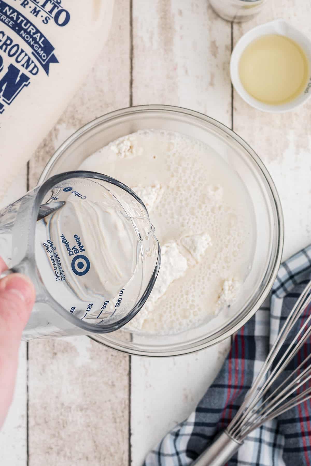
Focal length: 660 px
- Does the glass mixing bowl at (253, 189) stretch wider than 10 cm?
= Yes
